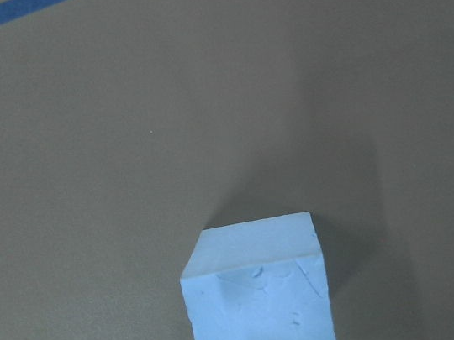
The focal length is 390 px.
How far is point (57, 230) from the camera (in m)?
0.23
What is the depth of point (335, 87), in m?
0.21
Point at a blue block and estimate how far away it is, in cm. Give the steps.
Pixel: (255, 288)
Edge pixels: (187, 305), (326, 283)
Span in pixels = √((326 − 187)² + (305 − 283)²) = 141 px
Physical span ≈ 5.9 cm
Distance = focal length × physical span ÷ span in pixels = 390 × 5.9 ÷ 141 = 16.3 cm
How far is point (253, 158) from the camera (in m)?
0.22
